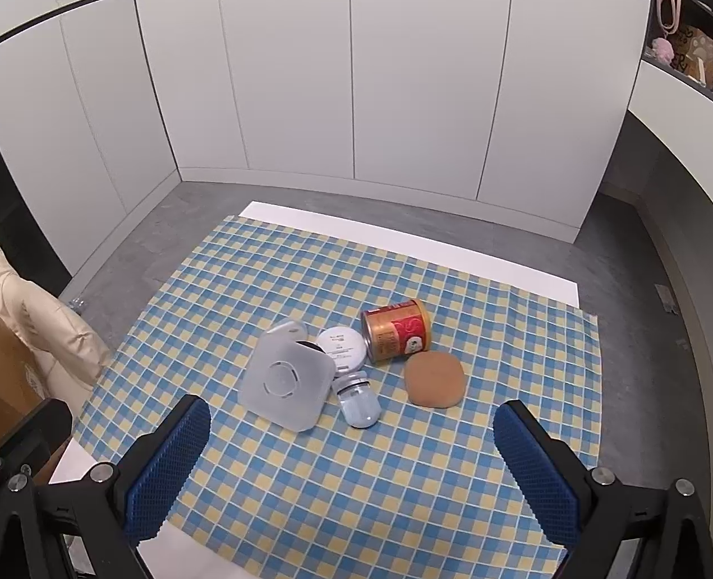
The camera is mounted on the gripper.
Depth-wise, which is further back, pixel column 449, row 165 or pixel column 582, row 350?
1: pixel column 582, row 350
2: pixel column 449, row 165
2: pixel column 449, row 165
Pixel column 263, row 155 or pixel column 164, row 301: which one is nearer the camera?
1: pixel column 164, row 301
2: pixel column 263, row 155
1: pixel column 164, row 301
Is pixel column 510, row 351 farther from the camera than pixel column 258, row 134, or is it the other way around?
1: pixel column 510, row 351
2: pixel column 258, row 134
2: pixel column 258, row 134
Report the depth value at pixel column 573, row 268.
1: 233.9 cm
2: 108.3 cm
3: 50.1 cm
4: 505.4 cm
2: 108.3 cm
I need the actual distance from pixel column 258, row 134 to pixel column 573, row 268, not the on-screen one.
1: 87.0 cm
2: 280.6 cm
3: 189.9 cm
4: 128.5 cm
4: 128.5 cm
